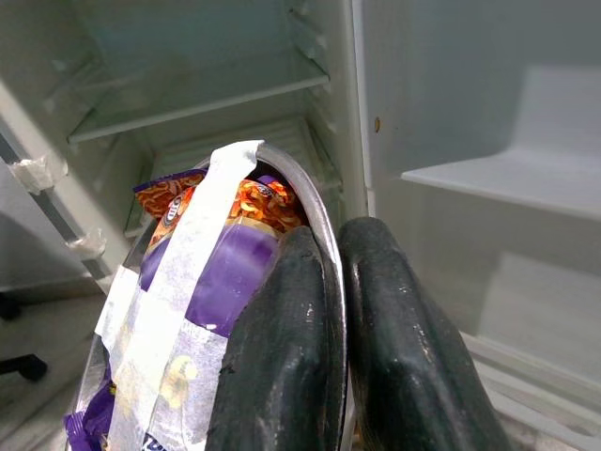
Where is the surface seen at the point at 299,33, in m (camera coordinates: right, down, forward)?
(-0.004, -0.328, 0.655)

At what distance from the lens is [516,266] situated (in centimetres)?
40.1

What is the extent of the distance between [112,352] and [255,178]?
10.6 centimetres

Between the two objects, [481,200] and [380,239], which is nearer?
[380,239]

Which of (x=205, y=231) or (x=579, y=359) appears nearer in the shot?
(x=205, y=231)

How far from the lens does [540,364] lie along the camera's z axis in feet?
1.594

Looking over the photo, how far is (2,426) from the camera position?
3.034 ft

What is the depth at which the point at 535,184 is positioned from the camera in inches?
12.67

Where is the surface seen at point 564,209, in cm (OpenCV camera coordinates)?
(21.1, -1.0, 30.2)

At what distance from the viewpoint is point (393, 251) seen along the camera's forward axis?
3.00 inches

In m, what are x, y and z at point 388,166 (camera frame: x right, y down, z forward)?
(0.084, -0.053, 0.364)

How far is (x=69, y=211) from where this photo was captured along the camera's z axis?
19.80 inches

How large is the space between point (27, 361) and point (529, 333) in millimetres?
1117

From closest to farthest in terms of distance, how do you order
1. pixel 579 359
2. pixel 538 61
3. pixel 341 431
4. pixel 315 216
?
pixel 341 431, pixel 315 216, pixel 538 61, pixel 579 359

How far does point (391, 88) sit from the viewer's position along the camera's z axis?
12.72 inches

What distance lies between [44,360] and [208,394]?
1.218m

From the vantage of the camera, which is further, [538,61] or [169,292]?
[538,61]

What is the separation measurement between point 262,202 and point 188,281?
3.4 cm

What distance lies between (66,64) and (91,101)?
2.60 inches

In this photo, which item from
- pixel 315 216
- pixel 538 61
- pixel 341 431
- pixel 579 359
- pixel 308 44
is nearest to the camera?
pixel 341 431

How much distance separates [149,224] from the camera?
0.578 ft

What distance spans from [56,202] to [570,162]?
1.875 ft

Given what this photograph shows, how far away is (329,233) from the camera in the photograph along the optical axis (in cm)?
9.1
